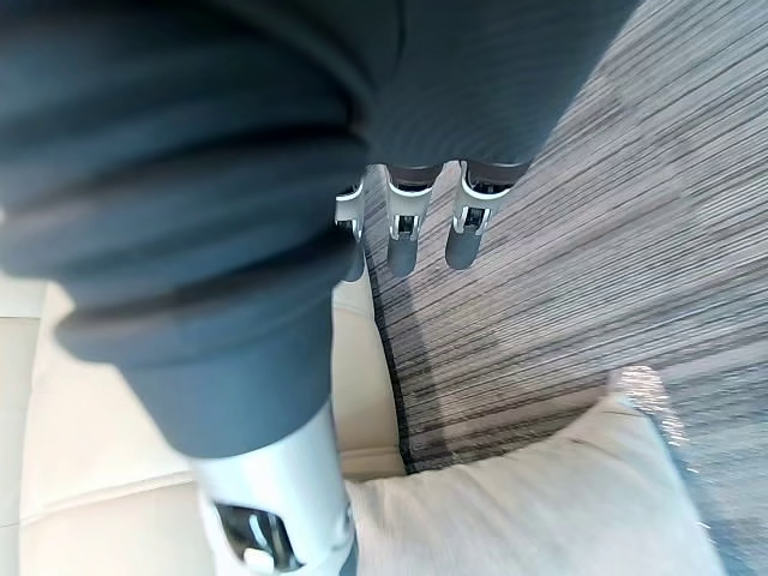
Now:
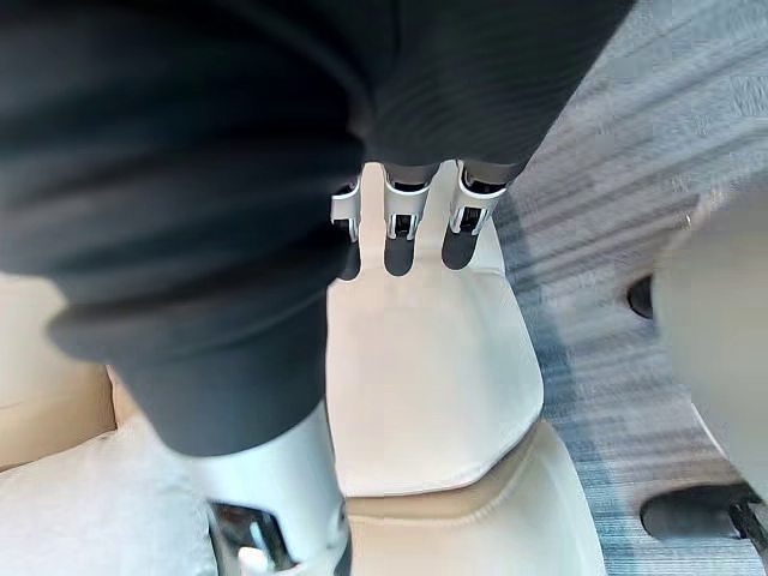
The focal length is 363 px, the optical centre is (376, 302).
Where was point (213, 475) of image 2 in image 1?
on the gripper
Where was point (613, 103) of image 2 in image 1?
[515, 240]
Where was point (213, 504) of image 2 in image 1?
on the gripper
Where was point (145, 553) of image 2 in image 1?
out of view
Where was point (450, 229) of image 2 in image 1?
on the gripper
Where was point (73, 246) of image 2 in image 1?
on the gripper
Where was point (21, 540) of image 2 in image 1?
out of view
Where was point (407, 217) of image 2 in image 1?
on the gripper
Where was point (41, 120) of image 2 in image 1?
on the gripper
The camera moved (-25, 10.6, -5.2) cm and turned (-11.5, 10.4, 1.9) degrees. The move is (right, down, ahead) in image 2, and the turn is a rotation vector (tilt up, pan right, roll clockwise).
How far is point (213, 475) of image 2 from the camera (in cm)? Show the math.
Match in image 1: it moves with the camera, so can't triangulate
Depth by eye ~ 7.1 cm
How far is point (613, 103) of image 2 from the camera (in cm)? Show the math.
Match in image 1: (515, 240)
Lens distortion: small
Corrected for the turn = (515, 240) rotated by (11.5, -10.4, -1.9) degrees = (446, 163)
Shift in x = 446 - 613 = -167 px
Pixels from centre = 446 - 376 = 70 px
Depth = (focal length * move right - pixels from centre * move ahead) / shift = (363 * (-25) - 70 * (-5.2)) / (-167) = (-9075 - (-364)) / (-167) = -8711 / (-167) = 52.2 cm
